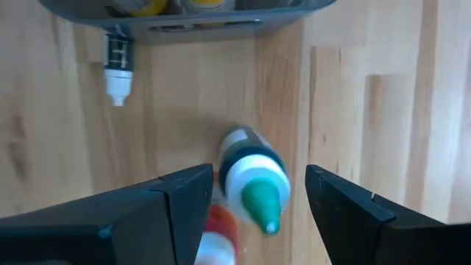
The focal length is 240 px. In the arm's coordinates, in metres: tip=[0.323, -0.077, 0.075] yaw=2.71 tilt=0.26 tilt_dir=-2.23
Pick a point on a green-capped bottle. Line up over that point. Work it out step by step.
Green-capped bottle: at (253, 186)
Where the gripper would land: (262, 173)
Error right in the picture ≈ -0.006 m
Error up in the picture ≈ -0.001 m
Picture right, in the arm's axes = (cos(yaw), sin(yaw)) = (cos(2.71), sin(2.71)) = (-0.908, 0.418)
Picture up, in the arm's axes = (-sin(yaw), cos(yaw)) = (-0.418, -0.908)
Move = error right × picture right + error up × picture up = -0.006 × (-0.908, 0.418) + (-0.001) × (-0.418, -0.908) = (0.006, -0.002) m
Goal = tip + move = (0.323, -0.077) + (0.006, -0.002) = (0.329, -0.079) m
Distance to move = √(0.006² + (-0.002)²) = 0.006 m
Lined up to begin with (within 0.02 m)? 0.006 < 0.02, so yes
